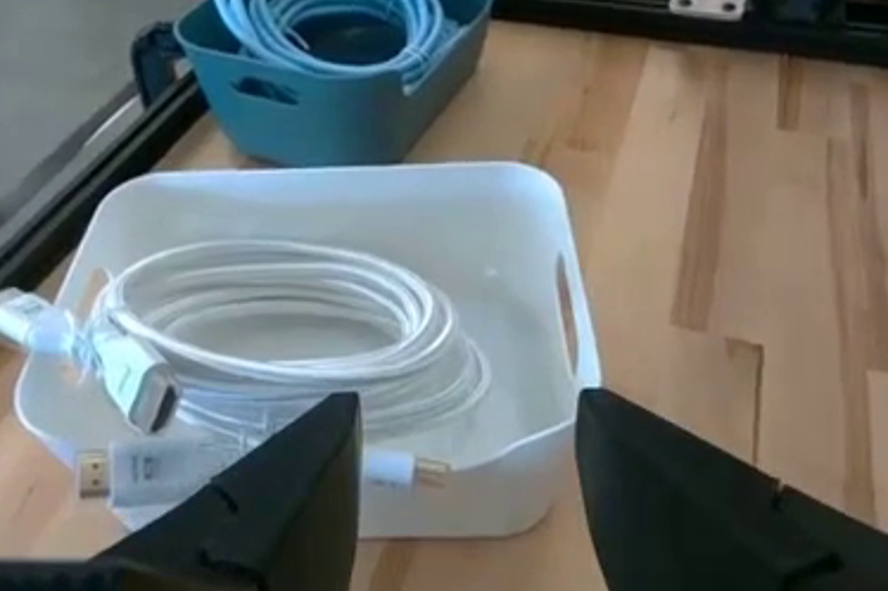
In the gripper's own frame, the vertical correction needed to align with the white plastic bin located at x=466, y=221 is 3.5 cm down.
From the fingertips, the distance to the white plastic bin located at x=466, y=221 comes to 23.7 cm.
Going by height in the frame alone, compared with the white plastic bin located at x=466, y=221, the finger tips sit lower.
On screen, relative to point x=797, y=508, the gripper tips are higher.
